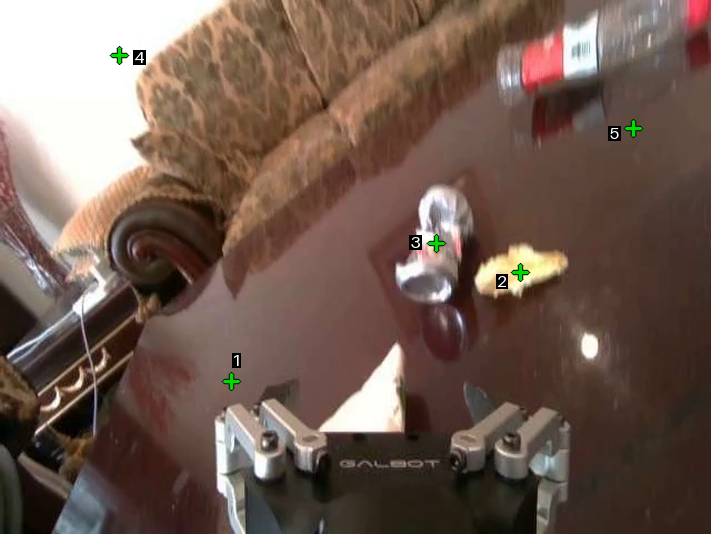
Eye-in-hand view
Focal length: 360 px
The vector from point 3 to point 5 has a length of 8.3 in.
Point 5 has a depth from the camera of 13.7 in.
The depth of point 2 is 12.0 in.
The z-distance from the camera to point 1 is 18.3 in.
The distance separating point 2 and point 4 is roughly 83.9 in.
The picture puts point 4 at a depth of 69.8 in.
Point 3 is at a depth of 13.5 in.
